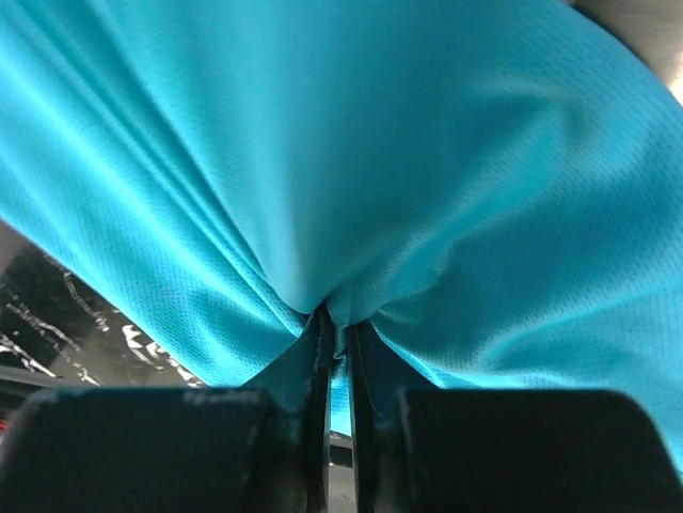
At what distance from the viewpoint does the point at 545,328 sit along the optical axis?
0.125 metres

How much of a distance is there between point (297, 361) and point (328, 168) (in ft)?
0.165

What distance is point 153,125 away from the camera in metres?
0.114

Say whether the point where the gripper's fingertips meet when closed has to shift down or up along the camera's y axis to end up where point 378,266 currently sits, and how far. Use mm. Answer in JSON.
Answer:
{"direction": "up", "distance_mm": 18}

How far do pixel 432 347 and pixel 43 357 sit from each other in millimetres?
247

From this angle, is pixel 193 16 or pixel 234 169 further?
pixel 234 169

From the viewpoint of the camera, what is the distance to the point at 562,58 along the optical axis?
87 mm

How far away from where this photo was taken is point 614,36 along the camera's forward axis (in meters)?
0.086

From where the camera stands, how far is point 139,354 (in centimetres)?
22.0

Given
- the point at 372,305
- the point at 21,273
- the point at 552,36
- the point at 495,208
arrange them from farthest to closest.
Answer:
the point at 21,273, the point at 372,305, the point at 495,208, the point at 552,36

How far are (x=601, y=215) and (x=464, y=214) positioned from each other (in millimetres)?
33

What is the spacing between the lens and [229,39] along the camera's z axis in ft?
0.314

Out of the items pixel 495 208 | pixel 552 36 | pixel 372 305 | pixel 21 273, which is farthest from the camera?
pixel 21 273

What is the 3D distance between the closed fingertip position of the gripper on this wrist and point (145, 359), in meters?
0.133

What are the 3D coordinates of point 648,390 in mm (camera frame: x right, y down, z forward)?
(100, 43, 137)

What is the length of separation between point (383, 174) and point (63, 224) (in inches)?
4.12

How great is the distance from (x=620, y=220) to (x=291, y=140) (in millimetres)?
85

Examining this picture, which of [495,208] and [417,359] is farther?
[417,359]

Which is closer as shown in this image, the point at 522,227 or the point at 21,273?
the point at 522,227

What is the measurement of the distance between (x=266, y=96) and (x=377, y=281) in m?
0.060

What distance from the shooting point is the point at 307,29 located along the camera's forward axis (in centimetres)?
9.1

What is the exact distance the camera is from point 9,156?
125 millimetres

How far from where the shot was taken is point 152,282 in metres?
0.143

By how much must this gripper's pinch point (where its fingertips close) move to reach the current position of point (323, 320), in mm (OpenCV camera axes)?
(-5, -2, -25)

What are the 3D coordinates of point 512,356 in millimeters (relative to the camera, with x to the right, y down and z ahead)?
(54, 31, 133)

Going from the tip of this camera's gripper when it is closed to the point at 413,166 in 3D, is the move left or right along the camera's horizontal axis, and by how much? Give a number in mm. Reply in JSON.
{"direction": "right", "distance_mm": 19}

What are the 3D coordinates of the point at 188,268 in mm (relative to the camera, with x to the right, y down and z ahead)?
(-52, 3, 138)
